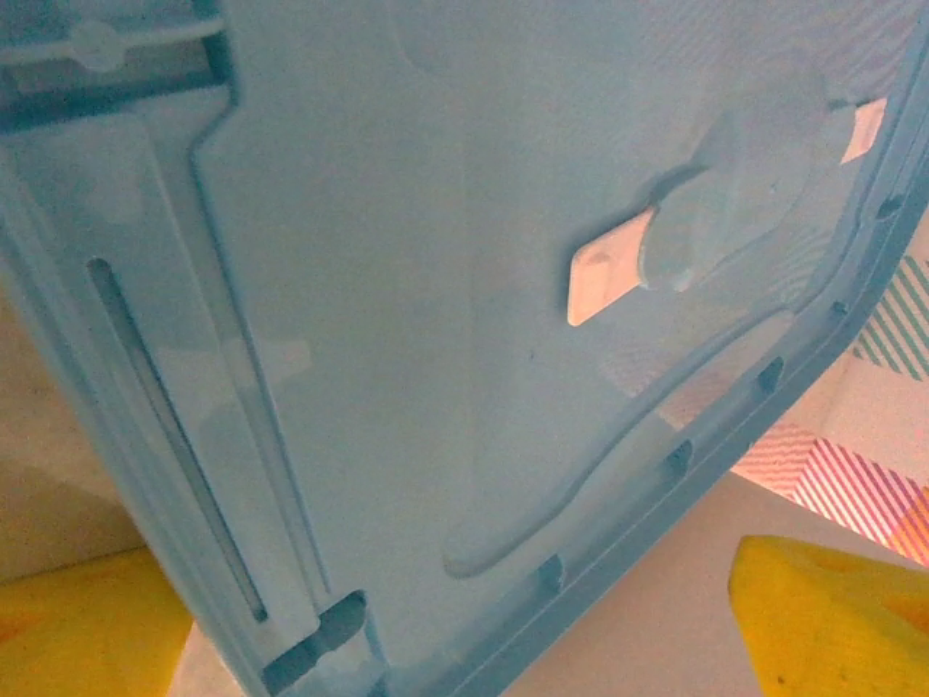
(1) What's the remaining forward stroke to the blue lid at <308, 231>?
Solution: about 0.3 inches
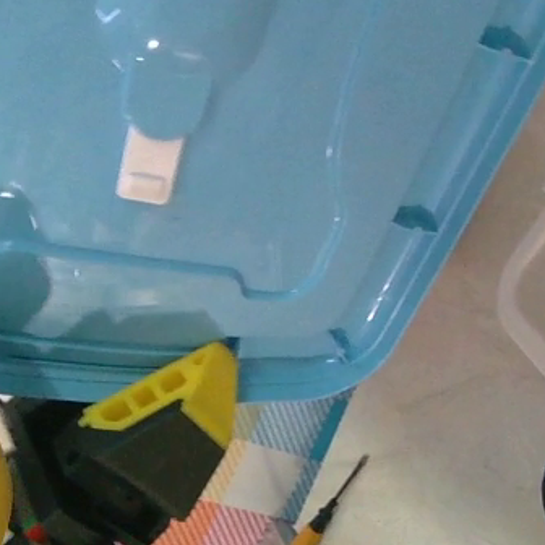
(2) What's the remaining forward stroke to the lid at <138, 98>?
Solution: about 5.2 inches
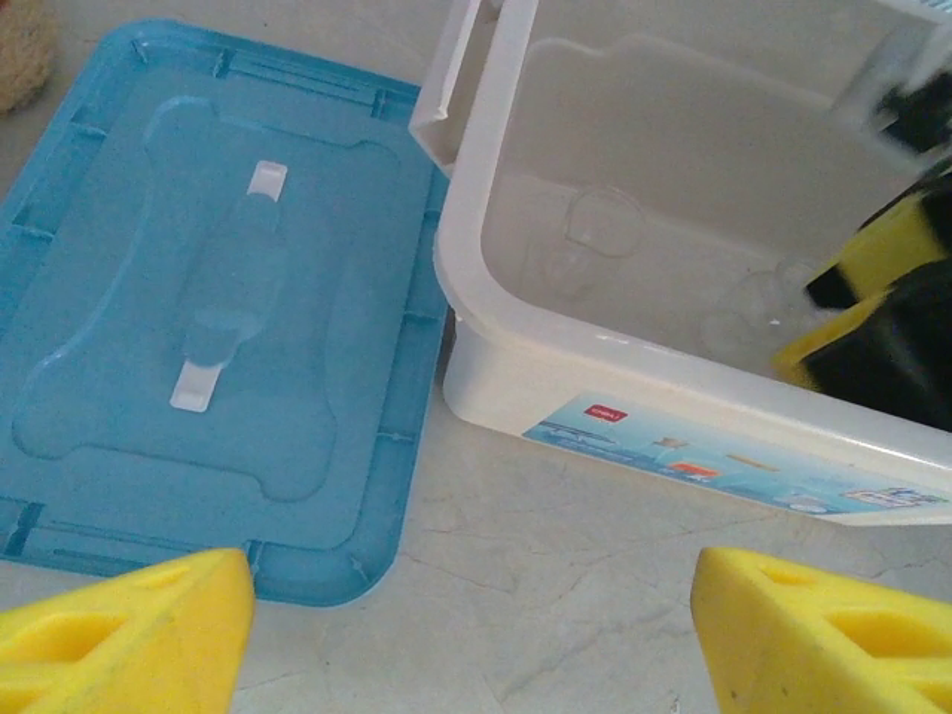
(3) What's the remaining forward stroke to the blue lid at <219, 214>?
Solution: about 11.4 inches
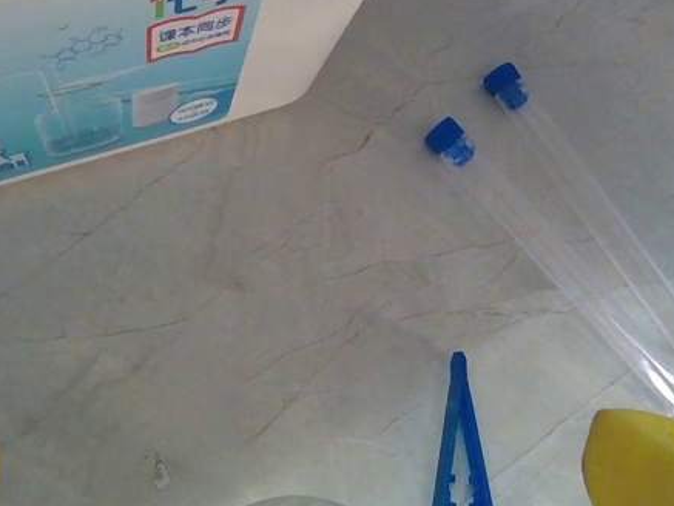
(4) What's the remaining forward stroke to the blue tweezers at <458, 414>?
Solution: about 4.3 inches
